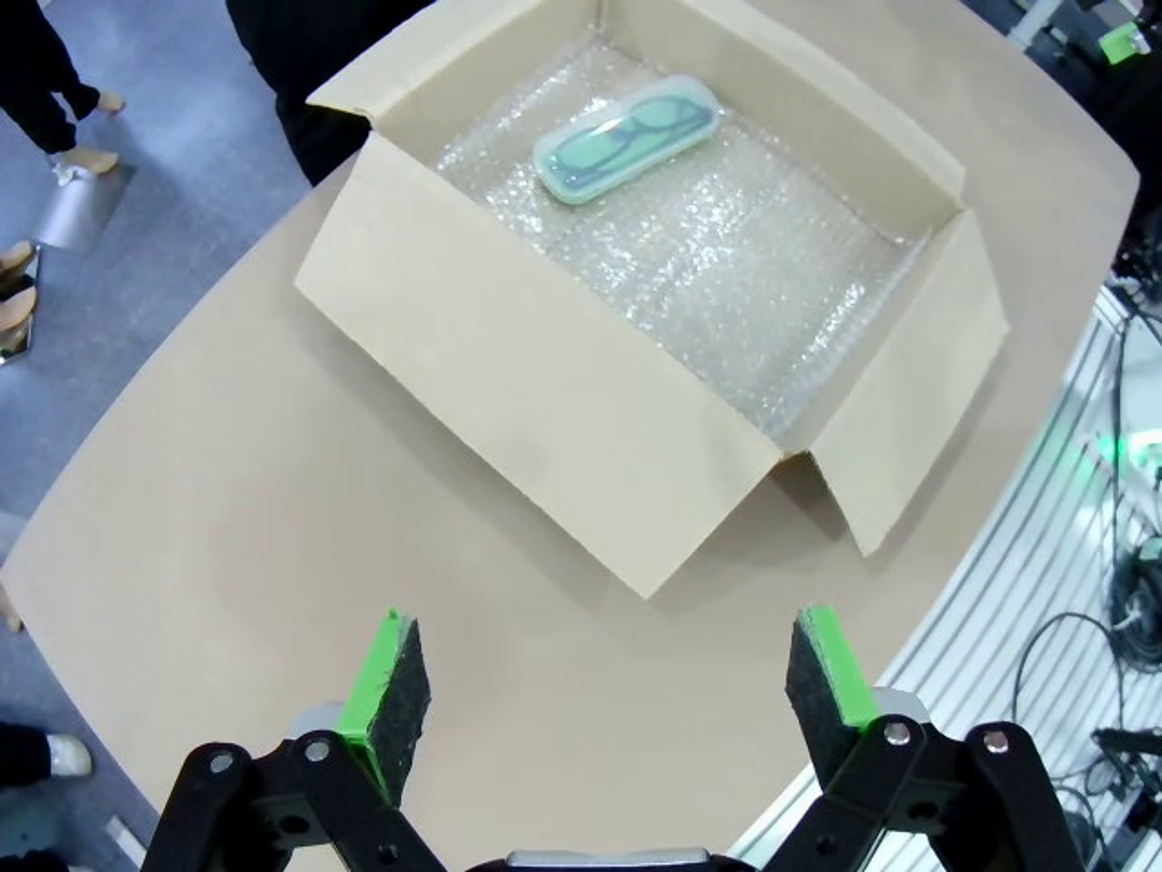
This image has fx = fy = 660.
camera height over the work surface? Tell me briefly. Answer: The lens's height over the work surface is 45.7 centimetres.
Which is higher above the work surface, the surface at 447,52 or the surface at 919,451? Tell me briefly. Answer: Of the surface at 447,52 and the surface at 919,451, the surface at 447,52 is higher.
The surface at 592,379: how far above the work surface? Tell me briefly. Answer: Measured up from the work surface, the surface at 592,379 is at 8.2 centimetres.
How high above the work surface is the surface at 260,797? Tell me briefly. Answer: The surface at 260,797 is 36.0 centimetres above the work surface.
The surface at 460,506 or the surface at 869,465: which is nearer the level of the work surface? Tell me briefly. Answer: The one that's lower is the surface at 460,506.
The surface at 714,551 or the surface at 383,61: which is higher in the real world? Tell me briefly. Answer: The one that's higher is the surface at 383,61.
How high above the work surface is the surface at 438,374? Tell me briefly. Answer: Relative to the work surface, the height of the surface at 438,374 is 4.6 centimetres.
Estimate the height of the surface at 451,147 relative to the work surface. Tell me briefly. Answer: Relative to the work surface, the height of the surface at 451,147 is 1.9 centimetres.
